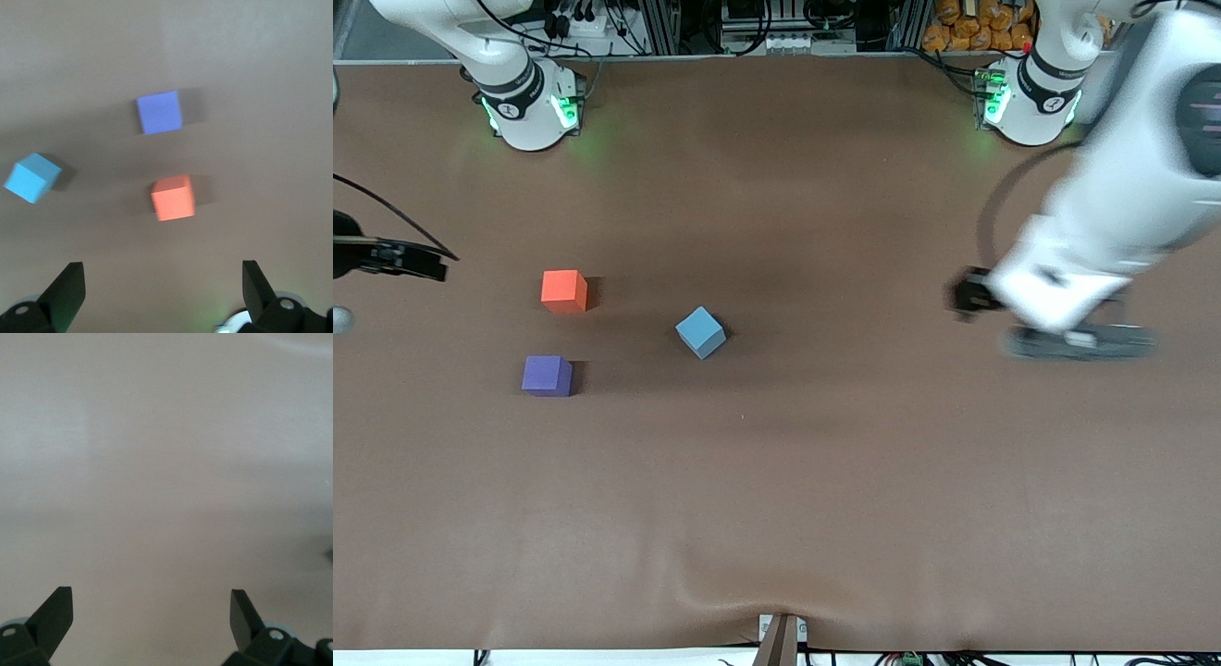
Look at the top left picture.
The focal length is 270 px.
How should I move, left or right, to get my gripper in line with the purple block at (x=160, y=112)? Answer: From what I can see, left.
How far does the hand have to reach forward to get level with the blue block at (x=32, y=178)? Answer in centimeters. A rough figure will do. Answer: Something like 32 cm.
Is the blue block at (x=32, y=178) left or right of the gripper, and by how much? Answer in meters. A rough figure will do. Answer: Around 0.25 m left.
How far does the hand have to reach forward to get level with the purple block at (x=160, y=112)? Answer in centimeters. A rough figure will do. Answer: 28 cm or so.
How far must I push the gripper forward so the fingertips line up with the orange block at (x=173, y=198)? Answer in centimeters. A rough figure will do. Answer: About 32 cm, forward only.
